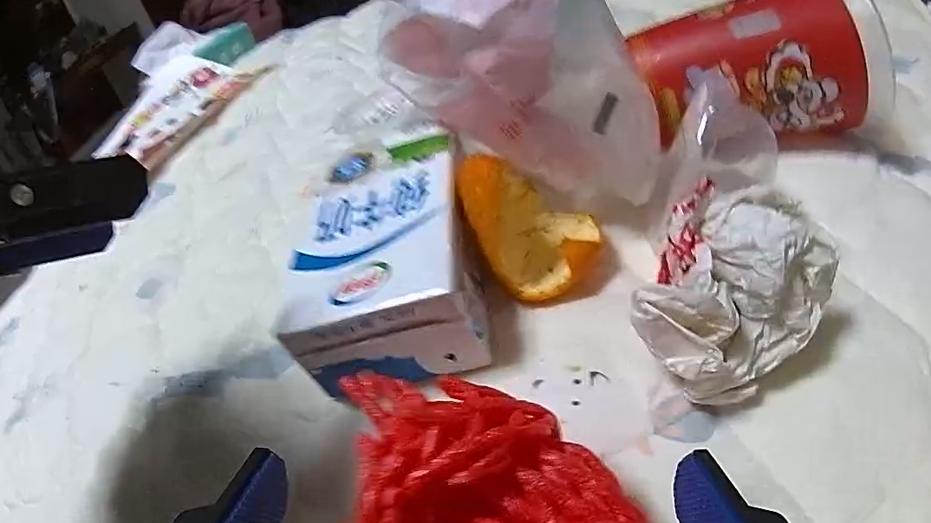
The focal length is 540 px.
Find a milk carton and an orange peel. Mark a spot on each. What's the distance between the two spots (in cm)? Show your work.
Milk carton: pixel (381, 261), depth ≈ 17.2 cm
Orange peel: pixel (528, 243), depth ≈ 18.9 cm
Gap across the image ≈ 5.0 cm
Depth gap = 18.9 - 17.2 = 1.7 cm
Total distance = √(gap across the image² + depth gap²) = √(5.0² + 1.7²) = 5.3 cm
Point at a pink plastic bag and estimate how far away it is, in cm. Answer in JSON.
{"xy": [510, 71], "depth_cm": 16.4}
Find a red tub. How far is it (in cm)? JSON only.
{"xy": [762, 54], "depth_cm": 18.2}
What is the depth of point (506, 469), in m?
0.116
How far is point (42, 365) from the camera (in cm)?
28.7
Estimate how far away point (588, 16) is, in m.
0.154
